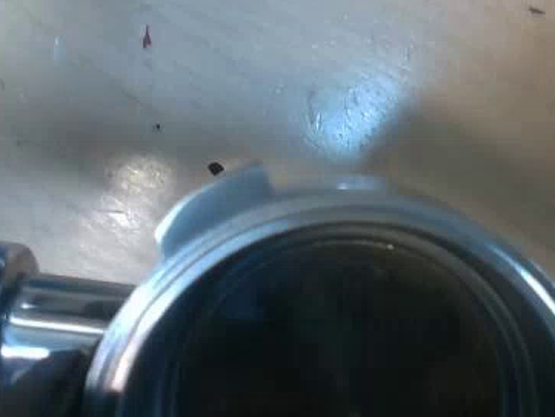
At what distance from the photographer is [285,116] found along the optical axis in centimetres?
25.2

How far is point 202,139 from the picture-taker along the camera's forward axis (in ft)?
0.845

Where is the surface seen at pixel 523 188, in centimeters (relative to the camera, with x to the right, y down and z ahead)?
(6.4, -0.5, 24.3)

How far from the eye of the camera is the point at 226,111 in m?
0.255

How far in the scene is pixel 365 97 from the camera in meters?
0.247

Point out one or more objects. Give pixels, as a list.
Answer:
- metal holder (294, 217)

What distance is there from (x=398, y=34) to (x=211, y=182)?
0.065 m

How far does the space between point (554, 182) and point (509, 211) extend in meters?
0.014

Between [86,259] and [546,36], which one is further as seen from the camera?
[86,259]

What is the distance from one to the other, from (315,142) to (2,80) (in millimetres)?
89

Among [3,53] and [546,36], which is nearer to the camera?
[546,36]

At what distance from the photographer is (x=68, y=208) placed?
0.878ft

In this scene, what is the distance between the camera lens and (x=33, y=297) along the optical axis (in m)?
0.146

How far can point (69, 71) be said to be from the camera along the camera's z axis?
0.262m

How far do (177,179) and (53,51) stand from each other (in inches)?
1.92

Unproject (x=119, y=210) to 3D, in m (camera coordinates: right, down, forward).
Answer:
(-0.044, 0.000, 0.265)

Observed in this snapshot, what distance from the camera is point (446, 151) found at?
0.805 ft
